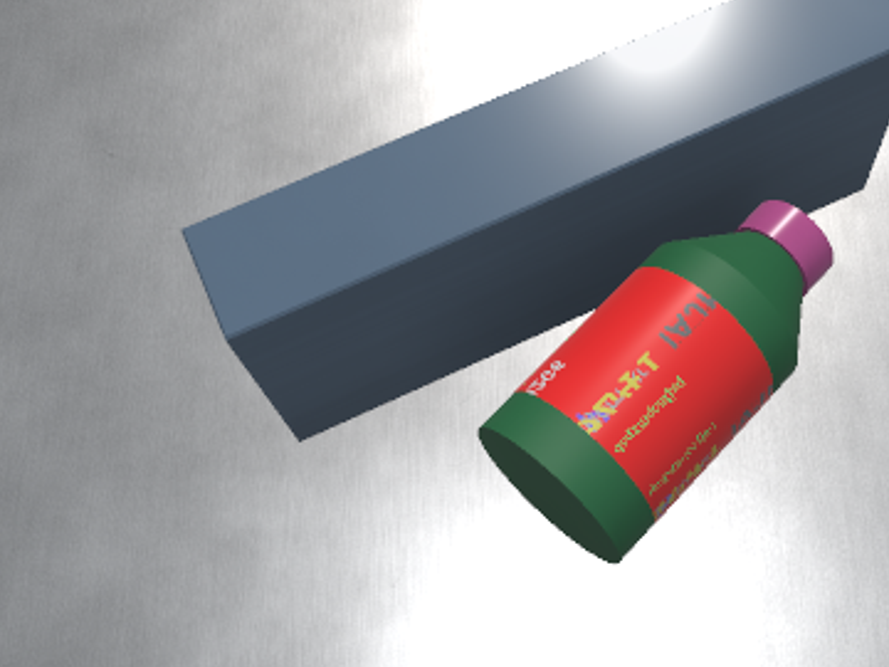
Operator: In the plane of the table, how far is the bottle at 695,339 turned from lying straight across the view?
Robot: 45°.
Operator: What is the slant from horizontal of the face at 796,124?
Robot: 90°.
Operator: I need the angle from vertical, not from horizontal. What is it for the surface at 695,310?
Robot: 89°.
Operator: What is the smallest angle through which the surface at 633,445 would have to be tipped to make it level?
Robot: 29°.
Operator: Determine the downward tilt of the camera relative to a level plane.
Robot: 63°.
